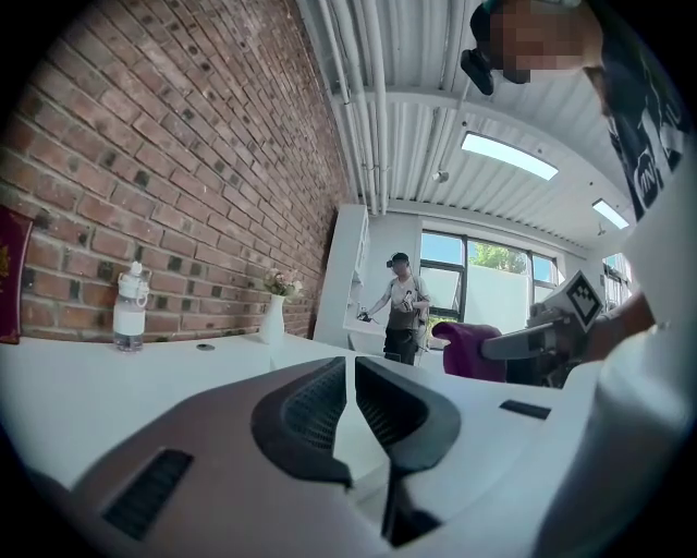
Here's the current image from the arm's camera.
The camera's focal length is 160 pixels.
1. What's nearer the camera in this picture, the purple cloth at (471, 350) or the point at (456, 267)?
The purple cloth at (471, 350)
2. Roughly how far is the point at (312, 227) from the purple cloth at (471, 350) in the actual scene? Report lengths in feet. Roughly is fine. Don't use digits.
Four feet
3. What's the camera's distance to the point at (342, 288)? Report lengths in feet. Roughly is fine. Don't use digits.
Five feet
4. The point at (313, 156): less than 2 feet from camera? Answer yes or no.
No
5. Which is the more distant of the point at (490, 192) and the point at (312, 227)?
The point at (490, 192)
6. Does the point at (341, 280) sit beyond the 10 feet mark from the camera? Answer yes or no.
No
